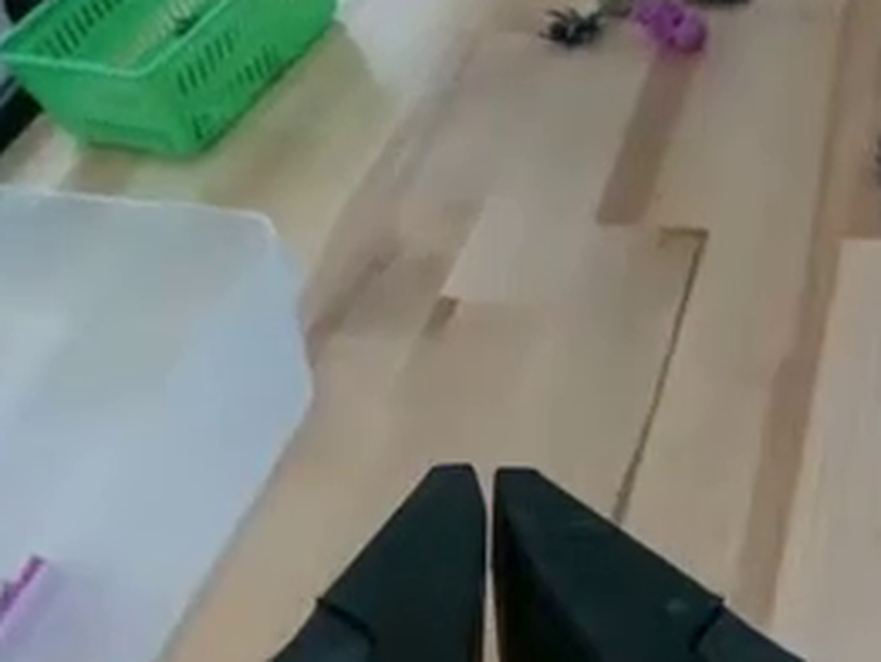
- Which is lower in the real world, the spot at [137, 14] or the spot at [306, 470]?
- the spot at [306, 470]
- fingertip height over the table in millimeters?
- 173 mm
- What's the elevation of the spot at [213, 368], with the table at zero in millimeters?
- 53 mm
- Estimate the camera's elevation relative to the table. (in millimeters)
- 263 mm
